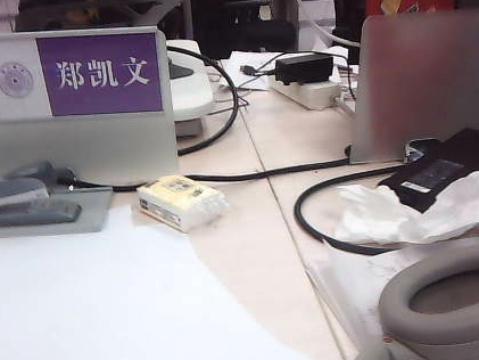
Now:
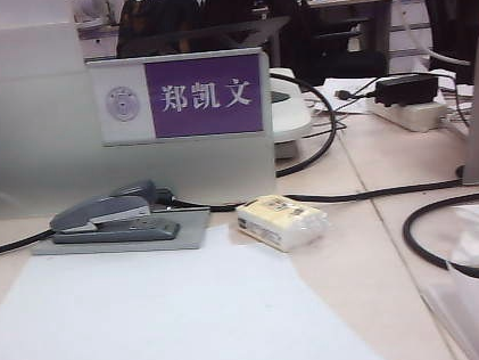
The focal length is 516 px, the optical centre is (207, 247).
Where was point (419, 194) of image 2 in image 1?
[311, 172]
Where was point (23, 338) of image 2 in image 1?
out of view
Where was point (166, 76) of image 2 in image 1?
[61, 53]
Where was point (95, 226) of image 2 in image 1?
out of view
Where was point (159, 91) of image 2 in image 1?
[54, 68]
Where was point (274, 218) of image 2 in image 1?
[174, 199]
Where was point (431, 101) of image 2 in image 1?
[327, 80]
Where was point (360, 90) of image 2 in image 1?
[263, 66]
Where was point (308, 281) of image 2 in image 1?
[206, 261]
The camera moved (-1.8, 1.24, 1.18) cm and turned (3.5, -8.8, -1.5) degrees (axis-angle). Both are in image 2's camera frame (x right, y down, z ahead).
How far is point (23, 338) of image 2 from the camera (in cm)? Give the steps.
Match in image 1: out of view, so can't triangulate
Depth: about 41.3 cm
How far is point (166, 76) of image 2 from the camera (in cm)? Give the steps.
Match in image 1: (61, 53)
Lens distortion: small
With the camera's turn undone = (61, 53) rotated by (-3.5, 8.8, 1.5) degrees = (150, 91)
Shift in x = 150 - 166 = -16 px
Pixels from centre = 150 - 207 = -57 px
Depth = (focal length * move right - pixels from centre * move ahead) / shift = (516 * (-1.8) - (-57) * 1.18) / (-16) = (-928.8 - (-67.26)) / (-16) = -861.54 / (-16) = 53.8 cm
